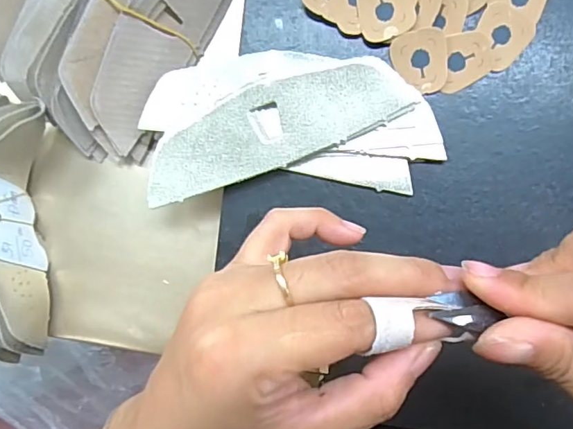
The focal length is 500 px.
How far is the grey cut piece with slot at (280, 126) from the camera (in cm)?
31.3
